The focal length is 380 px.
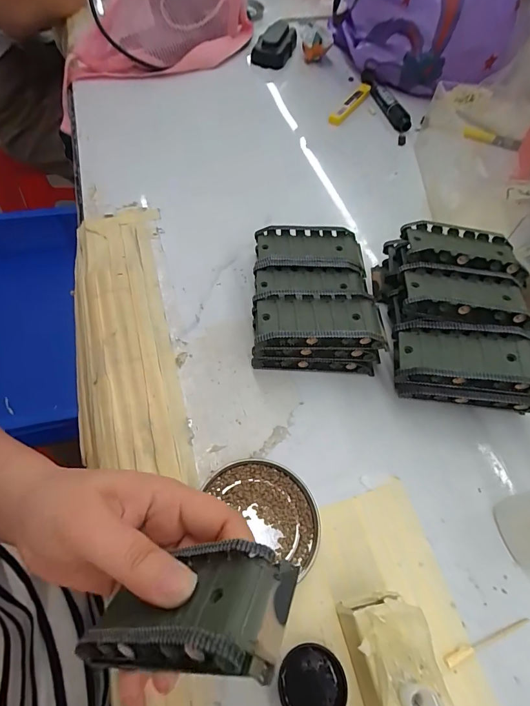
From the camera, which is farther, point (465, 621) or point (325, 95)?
point (325, 95)

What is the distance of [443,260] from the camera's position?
0.30m

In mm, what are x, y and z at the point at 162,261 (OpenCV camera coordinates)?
(-99, -86, 356)

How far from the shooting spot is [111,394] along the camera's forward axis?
0.899 feet

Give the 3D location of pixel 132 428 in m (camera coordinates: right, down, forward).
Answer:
(-0.094, 0.053, 0.260)

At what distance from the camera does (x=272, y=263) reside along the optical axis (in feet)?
1.07

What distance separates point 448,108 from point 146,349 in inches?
17.67

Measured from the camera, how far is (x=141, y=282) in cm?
33.6

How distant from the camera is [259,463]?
26.2cm

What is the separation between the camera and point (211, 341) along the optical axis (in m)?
0.32

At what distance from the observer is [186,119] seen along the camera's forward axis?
2.015 feet

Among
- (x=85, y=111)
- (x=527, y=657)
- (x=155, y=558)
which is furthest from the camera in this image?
(x=85, y=111)

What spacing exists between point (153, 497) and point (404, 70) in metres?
0.63

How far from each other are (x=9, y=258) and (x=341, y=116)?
1.879ft

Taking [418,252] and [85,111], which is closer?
[418,252]

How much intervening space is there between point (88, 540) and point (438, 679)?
181mm

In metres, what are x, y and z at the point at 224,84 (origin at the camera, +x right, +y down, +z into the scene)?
(-0.064, -0.406, 0.580)

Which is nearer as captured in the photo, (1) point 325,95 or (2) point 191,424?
(2) point 191,424

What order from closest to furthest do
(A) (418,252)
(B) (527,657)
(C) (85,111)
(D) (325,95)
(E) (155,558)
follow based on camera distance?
(E) (155,558) < (B) (527,657) < (A) (418,252) < (C) (85,111) < (D) (325,95)

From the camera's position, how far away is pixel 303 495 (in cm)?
25.6

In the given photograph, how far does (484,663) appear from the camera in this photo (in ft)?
0.73

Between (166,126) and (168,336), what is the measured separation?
477 millimetres

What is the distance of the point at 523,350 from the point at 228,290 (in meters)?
0.23
